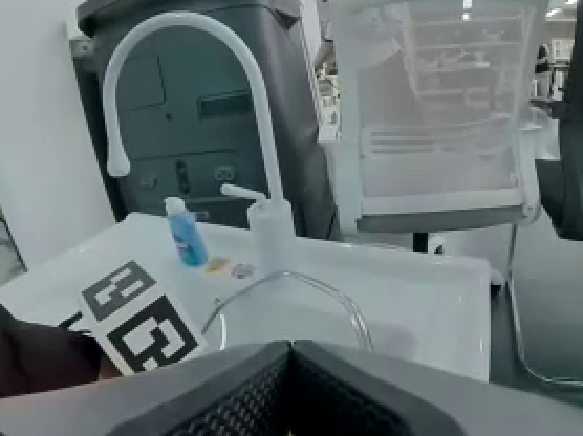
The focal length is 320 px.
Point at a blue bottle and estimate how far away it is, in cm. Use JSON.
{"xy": [185, 231], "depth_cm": 47.1}
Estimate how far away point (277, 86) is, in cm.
70.8
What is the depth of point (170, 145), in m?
0.749
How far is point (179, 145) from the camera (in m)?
0.744
